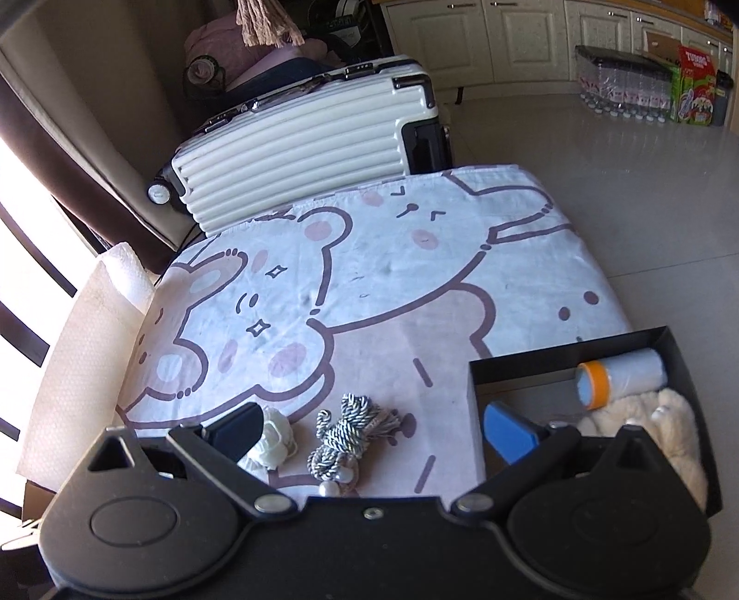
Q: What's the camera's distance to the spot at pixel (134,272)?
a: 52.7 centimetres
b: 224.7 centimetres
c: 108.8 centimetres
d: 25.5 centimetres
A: a
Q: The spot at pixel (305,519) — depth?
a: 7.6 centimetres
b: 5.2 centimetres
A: b
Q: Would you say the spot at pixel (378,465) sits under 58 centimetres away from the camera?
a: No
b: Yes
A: b
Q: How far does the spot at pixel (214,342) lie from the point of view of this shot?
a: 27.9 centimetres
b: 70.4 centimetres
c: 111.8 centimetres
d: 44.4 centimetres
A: d
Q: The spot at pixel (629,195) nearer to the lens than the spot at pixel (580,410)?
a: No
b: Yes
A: a
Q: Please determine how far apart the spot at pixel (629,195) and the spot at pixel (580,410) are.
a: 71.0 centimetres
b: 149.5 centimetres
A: a
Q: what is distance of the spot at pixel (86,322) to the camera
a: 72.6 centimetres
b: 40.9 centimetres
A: b
